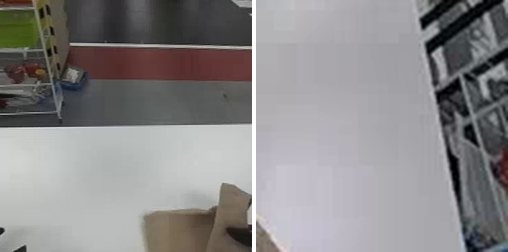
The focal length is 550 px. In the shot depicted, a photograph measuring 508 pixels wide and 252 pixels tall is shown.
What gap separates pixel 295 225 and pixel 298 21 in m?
0.234

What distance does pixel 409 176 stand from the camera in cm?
56.1

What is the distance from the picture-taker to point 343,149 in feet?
1.631

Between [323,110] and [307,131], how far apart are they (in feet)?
0.133

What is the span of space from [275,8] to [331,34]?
7.8 centimetres

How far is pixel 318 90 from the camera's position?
51.5 centimetres

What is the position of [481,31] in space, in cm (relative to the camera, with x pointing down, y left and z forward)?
(-63.2, -63.6, 398.4)

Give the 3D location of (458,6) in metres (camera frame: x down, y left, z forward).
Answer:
(-0.804, -0.485, 3.958)

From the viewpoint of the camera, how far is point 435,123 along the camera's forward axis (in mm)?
667

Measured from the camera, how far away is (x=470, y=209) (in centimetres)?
206.2

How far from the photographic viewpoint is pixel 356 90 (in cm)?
56.7

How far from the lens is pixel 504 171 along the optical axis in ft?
6.040

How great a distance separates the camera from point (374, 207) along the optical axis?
1.605ft

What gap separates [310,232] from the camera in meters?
0.408

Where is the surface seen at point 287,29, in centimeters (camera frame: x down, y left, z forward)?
(-9.3, 9.1, 53.0)
